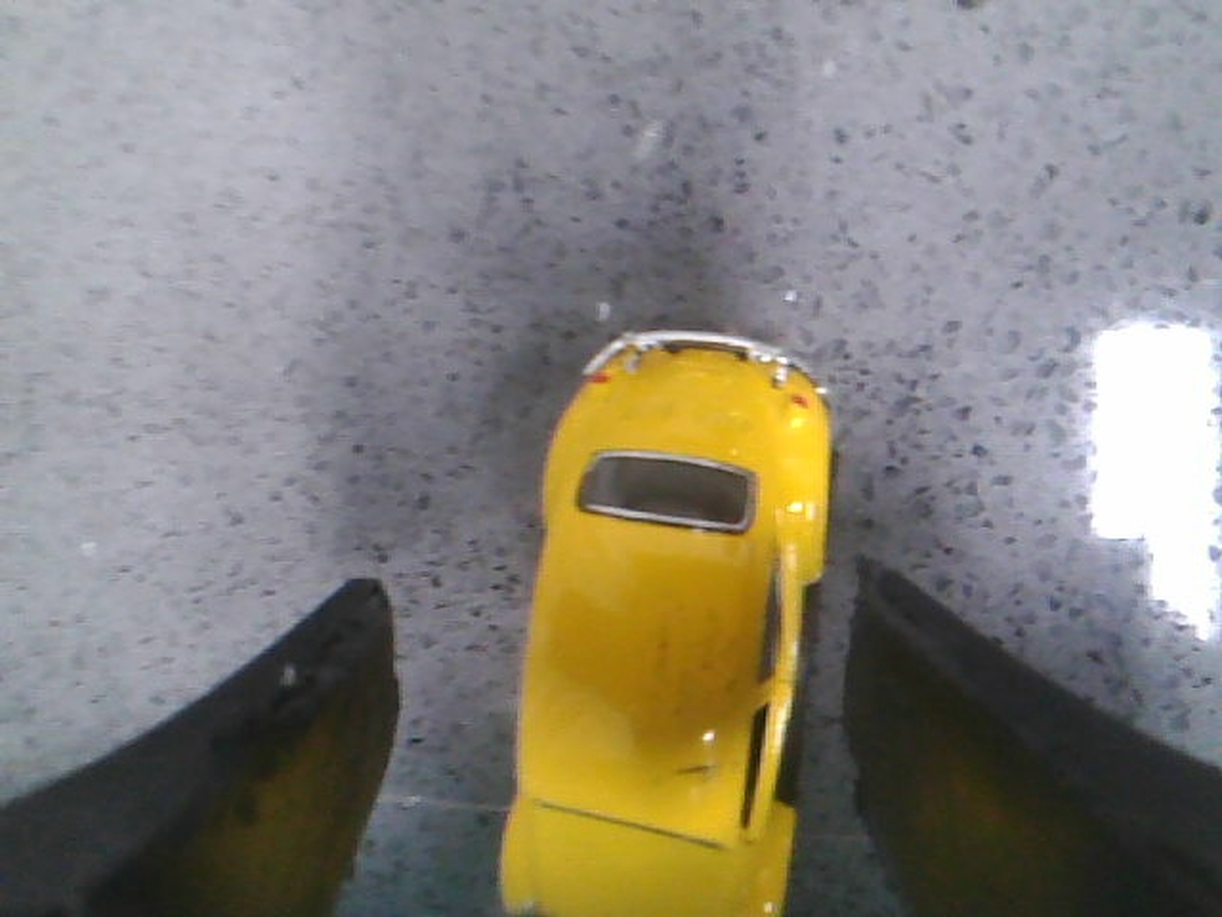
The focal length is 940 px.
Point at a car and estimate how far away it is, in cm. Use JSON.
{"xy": [690, 457], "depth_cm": 13.6}
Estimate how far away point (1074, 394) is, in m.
0.151
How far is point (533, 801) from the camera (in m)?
0.138
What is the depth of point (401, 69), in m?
0.178
